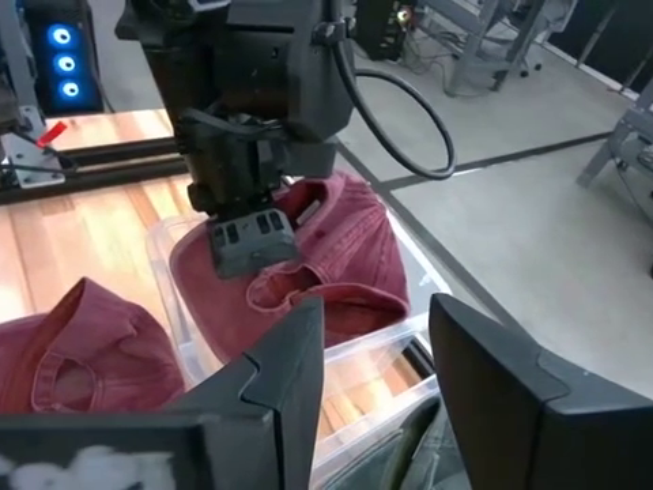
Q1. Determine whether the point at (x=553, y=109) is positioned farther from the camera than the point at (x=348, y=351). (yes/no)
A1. yes

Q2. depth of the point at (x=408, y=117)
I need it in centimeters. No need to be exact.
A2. approximately 291 centimetres

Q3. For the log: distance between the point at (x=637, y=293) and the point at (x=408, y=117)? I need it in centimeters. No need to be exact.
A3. approximately 167 centimetres

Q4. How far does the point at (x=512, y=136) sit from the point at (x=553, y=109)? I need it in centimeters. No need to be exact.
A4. approximately 90 centimetres

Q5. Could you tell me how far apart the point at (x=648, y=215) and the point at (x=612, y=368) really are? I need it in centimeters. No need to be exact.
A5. approximately 147 centimetres

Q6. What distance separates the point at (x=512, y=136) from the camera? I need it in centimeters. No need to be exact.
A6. approximately 305 centimetres

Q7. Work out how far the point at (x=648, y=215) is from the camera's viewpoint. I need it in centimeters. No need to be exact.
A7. approximately 271 centimetres

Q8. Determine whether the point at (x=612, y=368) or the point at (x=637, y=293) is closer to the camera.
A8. the point at (x=612, y=368)

